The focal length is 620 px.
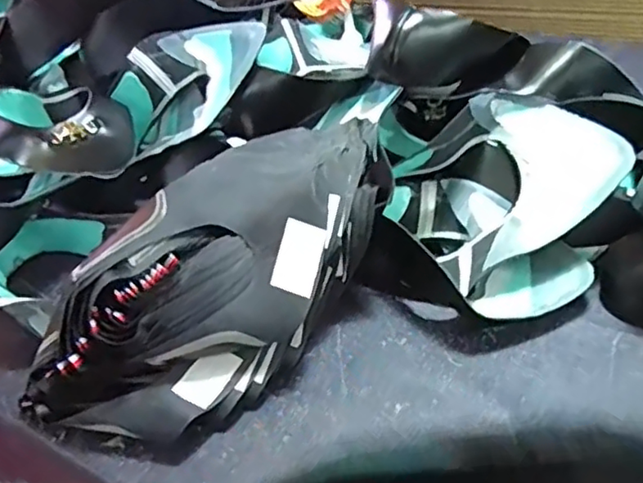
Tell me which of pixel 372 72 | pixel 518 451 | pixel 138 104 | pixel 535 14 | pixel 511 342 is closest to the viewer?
pixel 518 451

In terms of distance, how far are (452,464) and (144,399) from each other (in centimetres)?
27.2

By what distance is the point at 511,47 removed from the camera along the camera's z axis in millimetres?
594

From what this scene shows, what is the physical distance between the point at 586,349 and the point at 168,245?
1.100 feet

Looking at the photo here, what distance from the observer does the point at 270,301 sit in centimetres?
46.1

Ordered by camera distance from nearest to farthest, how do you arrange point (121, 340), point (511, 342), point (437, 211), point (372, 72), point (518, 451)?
point (518, 451) < point (121, 340) < point (511, 342) < point (372, 72) < point (437, 211)

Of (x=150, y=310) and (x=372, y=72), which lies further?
(x=372, y=72)

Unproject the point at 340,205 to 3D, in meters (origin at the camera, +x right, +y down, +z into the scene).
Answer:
(0.015, -0.028, 0.491)

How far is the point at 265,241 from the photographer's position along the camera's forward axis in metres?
0.472

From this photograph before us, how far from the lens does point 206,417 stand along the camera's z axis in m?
0.446

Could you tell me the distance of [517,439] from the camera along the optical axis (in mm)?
230

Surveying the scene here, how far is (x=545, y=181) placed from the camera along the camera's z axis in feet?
1.743

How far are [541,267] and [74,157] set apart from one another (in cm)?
46.9

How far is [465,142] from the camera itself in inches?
23.03

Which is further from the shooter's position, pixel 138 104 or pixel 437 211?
pixel 138 104

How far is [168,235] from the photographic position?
1.602 ft

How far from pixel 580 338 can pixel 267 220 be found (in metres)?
0.267

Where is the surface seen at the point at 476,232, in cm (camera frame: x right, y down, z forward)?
(14.1, -0.9, 56.7)

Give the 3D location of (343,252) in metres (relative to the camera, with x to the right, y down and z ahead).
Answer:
(0.018, 0.009, 0.504)

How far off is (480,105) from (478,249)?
0.434ft

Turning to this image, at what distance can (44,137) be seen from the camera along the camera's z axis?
2.046 feet

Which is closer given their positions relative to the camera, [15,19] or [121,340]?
[121,340]

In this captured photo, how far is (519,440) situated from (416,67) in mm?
390
